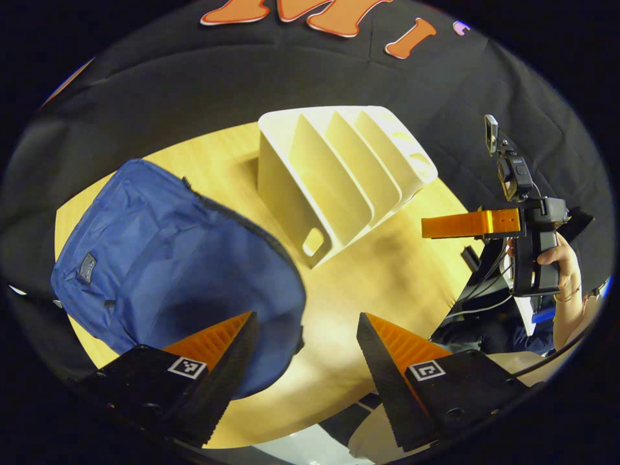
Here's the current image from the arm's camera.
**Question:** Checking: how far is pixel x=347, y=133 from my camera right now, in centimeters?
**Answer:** About 36.2 centimeters.

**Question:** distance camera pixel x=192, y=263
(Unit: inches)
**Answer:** About 10.1 inches.

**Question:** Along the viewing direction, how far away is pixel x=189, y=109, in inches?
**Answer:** About 13.2 inches.

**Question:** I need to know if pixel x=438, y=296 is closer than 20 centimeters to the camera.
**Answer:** No.

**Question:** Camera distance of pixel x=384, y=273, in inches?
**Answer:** About 15.8 inches.

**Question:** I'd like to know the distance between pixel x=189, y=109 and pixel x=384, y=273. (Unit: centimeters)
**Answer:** About 60.7 centimeters.

